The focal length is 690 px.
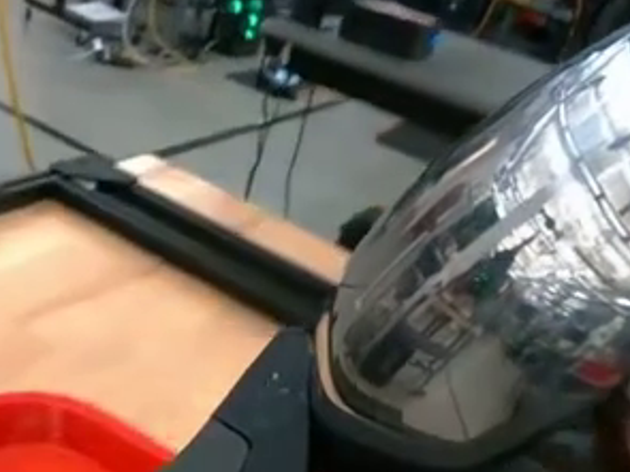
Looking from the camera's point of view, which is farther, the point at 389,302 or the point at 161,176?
the point at 161,176

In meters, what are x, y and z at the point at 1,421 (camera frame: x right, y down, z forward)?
(-0.170, 0.100, 0.355)

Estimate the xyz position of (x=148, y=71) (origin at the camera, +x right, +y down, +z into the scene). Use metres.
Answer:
(-1.044, -1.025, 4.248)

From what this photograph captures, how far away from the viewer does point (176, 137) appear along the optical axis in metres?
3.384

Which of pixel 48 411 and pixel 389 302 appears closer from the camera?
pixel 389 302

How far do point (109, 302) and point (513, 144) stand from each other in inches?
18.60

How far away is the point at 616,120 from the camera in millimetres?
76

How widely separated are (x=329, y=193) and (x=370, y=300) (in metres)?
3.214

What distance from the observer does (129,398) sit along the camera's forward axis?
42.8cm

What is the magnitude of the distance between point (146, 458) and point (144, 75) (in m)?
4.034

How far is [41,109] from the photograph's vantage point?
10.415 ft

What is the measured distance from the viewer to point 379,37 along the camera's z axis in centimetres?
96.5

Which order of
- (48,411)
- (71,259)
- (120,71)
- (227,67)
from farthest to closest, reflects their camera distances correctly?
1. (227,67)
2. (120,71)
3. (71,259)
4. (48,411)

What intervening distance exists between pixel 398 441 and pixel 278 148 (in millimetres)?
3640

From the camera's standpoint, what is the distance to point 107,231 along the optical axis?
60.2 centimetres

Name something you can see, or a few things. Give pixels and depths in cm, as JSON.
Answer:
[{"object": "spoon", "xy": [599, 199], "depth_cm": 7.2}]

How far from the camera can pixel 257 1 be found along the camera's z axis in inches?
208.19

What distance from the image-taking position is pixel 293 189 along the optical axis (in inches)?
125.62
